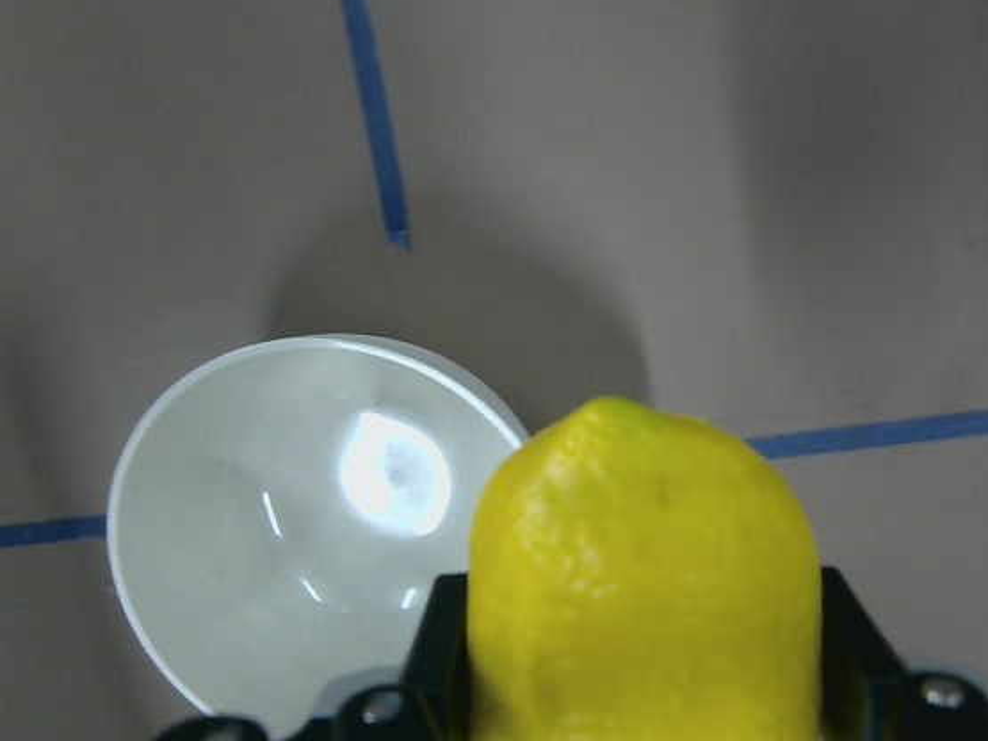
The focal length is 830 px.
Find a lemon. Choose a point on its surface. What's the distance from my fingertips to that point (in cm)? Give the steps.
Where the fingertips would meet: pixel (634, 611), depth: about 16.0 cm
Lemon: pixel (647, 602), depth: about 12.0 cm
Forward = object depth - fingertip depth = 12.0 - 16.0 = -4.0 cm
Right of the fingertips: about -0.1 cm
Down from the fingertips: about -1.6 cm
Distance = sqrt(forward^2 + right^2 + down^2) = sqrt((-4.0)^2 + (-0.1)^2 + (-1.6)^2) = 4.3 cm
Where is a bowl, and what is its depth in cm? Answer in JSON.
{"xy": [298, 487], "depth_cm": 30.9}
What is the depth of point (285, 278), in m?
0.309
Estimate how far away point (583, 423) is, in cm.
13.5
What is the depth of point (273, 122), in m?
0.297
